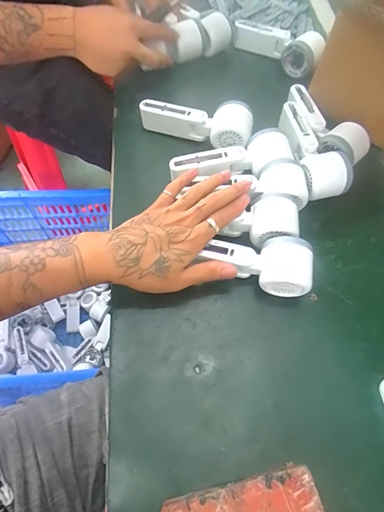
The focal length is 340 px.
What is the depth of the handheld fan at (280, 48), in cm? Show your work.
Edge pixels: (233, 42), (321, 56)
Actual size: about 15.6 cm
Size in the image = sqrt((321 - 233)^2 + (56 - 42)^2) = 89 px
Depth = focal length * actual size / size in the image = 340 * 15.6 / 89 = 59.6 cm
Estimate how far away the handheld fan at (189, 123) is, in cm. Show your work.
Edge pixels: (141, 122), (253, 125)
Actual size: about 16.1 cm
Size in the image = sqrt((253 - 141)^2 + (125 - 122)^2) = 112 px
Depth = focal length * actual size / size in the image = 340 * 16.1 / 112 = 48.9 cm
